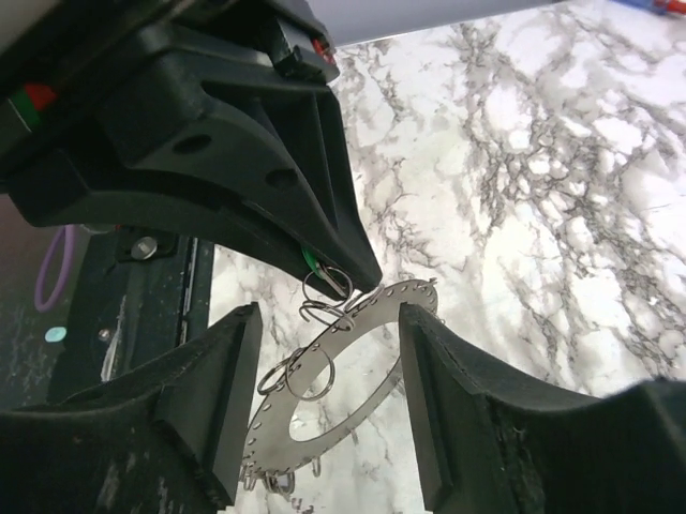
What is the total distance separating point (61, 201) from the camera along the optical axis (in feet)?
0.279

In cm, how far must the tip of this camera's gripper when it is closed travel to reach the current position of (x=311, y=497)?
23.3

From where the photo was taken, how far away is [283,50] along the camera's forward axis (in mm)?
113

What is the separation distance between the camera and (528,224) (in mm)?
410

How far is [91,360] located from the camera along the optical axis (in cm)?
40.7

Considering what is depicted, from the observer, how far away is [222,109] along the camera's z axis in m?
0.079

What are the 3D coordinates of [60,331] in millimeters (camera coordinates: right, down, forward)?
(-296, 74, 431)

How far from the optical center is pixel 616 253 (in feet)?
1.245

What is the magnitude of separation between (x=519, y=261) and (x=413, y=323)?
302 millimetres

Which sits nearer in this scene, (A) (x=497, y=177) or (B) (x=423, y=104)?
(A) (x=497, y=177)

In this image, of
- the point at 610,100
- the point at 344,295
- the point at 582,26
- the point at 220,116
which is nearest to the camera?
the point at 220,116

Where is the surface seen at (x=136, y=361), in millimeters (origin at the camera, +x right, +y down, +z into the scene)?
(-201, 97, 401)

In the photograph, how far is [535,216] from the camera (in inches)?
16.27

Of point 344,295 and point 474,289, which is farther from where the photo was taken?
point 474,289

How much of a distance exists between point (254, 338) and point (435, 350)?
0.065 meters

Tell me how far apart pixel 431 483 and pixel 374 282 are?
3.23 inches

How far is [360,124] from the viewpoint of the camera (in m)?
0.524

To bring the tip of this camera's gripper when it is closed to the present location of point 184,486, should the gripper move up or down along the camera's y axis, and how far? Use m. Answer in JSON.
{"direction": "down", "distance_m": 0.024}

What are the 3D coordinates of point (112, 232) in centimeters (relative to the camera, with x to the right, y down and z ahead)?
(-27.6, -3.2, 49.2)

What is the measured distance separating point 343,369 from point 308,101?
0.270 meters

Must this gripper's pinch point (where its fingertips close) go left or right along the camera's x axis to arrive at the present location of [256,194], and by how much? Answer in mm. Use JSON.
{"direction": "left", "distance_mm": 19}

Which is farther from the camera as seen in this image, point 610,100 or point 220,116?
point 610,100

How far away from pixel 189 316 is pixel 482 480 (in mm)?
403

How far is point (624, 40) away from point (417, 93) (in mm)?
271

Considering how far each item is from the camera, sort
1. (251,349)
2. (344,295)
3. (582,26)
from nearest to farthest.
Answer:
1. (251,349)
2. (344,295)
3. (582,26)

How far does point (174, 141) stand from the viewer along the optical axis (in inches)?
3.06

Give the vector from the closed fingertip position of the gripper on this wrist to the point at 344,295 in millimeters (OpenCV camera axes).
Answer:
(5, -6, 15)
